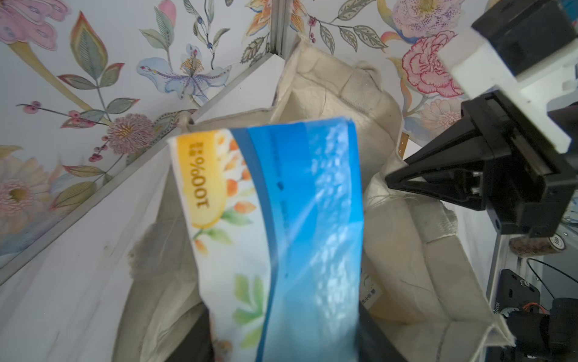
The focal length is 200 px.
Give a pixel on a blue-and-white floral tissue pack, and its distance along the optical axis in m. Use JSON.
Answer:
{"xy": [275, 219], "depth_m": 0.063}

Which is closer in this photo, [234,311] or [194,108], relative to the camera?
[234,311]

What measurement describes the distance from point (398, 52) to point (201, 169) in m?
0.561

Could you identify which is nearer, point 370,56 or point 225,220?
point 225,220

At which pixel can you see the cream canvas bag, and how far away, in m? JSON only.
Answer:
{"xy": [329, 86], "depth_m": 0.211}

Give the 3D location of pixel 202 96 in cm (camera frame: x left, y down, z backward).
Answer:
(22.0, -20.1, -51.2)

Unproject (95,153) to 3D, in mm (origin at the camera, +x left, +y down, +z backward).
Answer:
(360, -47, -374)

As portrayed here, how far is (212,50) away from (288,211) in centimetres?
53.6

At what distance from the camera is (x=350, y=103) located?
0.708ft

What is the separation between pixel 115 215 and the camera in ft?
1.240

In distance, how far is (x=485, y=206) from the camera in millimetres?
176

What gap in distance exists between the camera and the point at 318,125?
0.064 metres

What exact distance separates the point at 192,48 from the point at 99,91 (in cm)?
19.1

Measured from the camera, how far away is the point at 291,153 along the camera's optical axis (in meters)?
0.063

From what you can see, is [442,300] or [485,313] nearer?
[485,313]

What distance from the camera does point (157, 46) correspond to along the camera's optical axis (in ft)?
1.199

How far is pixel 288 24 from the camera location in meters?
0.574

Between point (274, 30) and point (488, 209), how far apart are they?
63.2 centimetres

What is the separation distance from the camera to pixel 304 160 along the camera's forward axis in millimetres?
63
